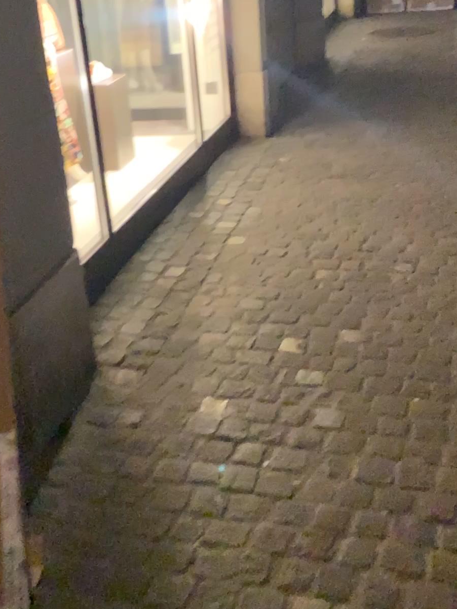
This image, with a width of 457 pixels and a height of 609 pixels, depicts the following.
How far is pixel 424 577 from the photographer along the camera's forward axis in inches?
71.4

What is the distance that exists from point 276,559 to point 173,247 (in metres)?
1.97

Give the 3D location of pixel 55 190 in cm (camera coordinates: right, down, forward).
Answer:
(-50, -33, 231)

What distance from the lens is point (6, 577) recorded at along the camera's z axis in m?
1.77

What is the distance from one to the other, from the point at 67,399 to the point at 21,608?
0.72 metres

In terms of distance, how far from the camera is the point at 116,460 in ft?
7.37

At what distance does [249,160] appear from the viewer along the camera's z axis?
15.8ft

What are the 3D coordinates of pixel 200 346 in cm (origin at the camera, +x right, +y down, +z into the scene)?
(-10, 14, 283)

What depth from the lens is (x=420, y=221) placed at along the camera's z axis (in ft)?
12.4

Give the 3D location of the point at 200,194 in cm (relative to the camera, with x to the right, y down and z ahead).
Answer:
(-15, -59, 428)

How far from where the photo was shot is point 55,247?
2331 millimetres

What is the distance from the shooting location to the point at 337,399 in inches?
97.4

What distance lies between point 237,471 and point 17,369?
673 millimetres

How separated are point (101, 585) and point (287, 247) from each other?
201cm

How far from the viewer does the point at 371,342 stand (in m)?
2.78

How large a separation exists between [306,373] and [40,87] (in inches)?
47.7

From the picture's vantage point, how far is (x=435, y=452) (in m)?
2.21
